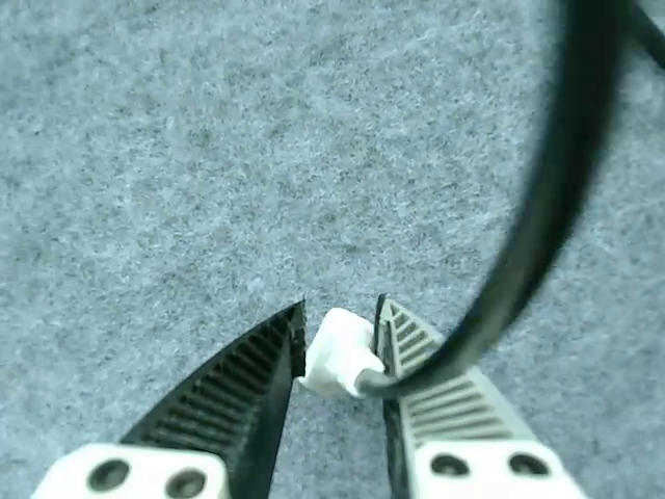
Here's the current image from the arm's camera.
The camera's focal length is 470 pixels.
Depth reading at pixel (42, 440) in cm? Answer in a sentence.
Answer:
In this image, the depth of pixel (42, 440) is roughly 16.4 cm.
Which of the two, pixel (230, 190) or pixel (490, 462), is further from the camera? Answer in a sentence.
Answer:
Between pixel (230, 190) and pixel (490, 462), the greater distance from the camera belongs to pixel (230, 190).
Range to pixel (77, 241) in cm? Answer in a sentence.
Answer:
The range from the camera to pixel (77, 241) is 15.8 cm.
What's the depth to pixel (617, 420) in cm? Answer in a sentence.
Answer:
The z-distance from the camera to pixel (617, 420) is 13.7 cm.
Can you estimate how far pixel (230, 190) is from pixel (42, 440) in cm? Answer in a sentence.
Answer:
Pixel (230, 190) lies at a distance from pixel (42, 440) of about 11.0 cm.
Please report the distance between the lens and pixel (76, 299). (in cm) Answer in a sentence.
Answer:
The camera is separated from pixel (76, 299) by 15.9 cm.
